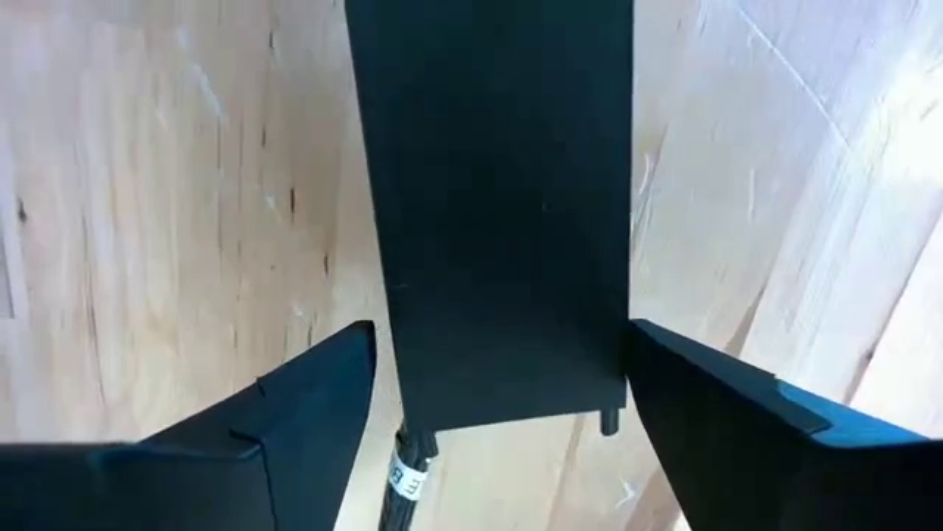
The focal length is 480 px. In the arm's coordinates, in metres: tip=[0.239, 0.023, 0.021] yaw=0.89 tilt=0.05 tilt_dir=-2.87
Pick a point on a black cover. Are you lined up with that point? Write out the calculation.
Black cover: pixel (495, 75)
Where the gripper would land: (518, 348)
Gap right in the image ~ -0.007 m
Gap up in the image ~ 0.058 m
Image right, in the arm's axes = (cos(yaw), sin(yaw)) = (cos(0.89), sin(0.89)) = (0.629, 0.777)
Image up, in the arm's axes = (-sin(yaw), cos(yaw)) = (-0.777, 0.629)
Move = gap right * image right + gap up * image up = -0.007 * (0.629, 0.777) + 0.058 * (-0.777, 0.629) = (-0.049, 0.031) m
Target = tip + move = (0.239, 0.023) + (-0.049, 0.031) = (0.190, 0.054) m
Length of the move = sqrt((-0.049)**2 + 0.031**2) = 0.058 m
Lined up (within 0.02 m)? 0.058 >= 0.02, so no
